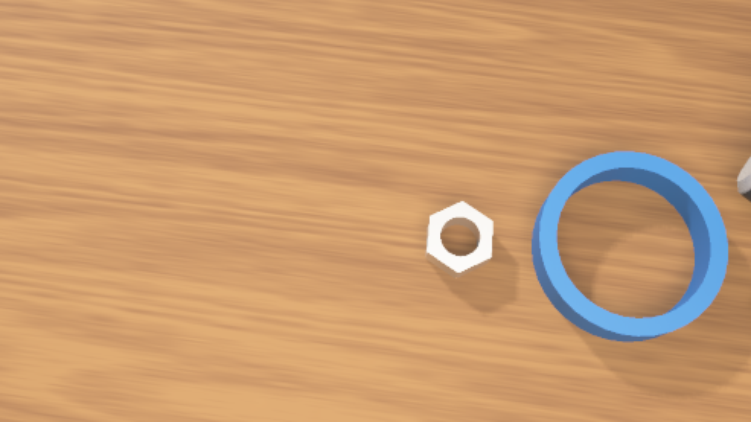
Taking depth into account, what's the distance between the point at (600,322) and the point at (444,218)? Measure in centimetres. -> 9.1 centimeters.
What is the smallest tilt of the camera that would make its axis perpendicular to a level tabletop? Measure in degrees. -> 14°.
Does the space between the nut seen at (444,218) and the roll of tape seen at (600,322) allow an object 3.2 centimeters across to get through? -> No.
